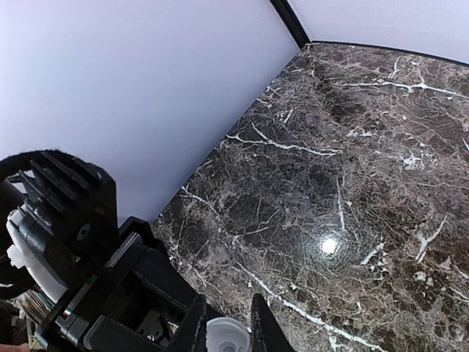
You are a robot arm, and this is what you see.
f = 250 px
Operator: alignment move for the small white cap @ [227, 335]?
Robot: left: 0.0 centimeters; down: 1.6 centimeters
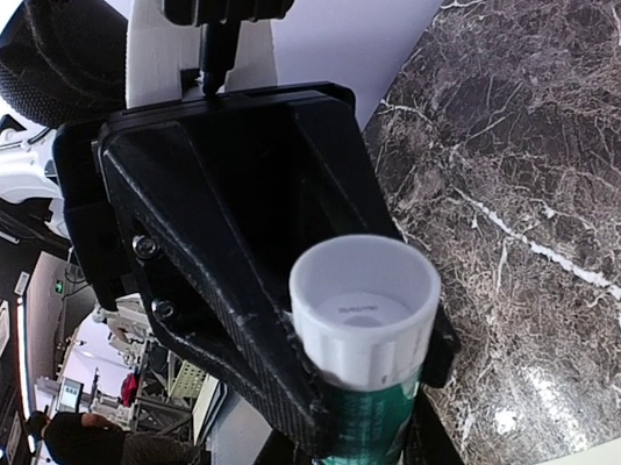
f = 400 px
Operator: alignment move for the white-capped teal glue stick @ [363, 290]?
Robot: right: 0.1 centimeters; up: 4.6 centimeters
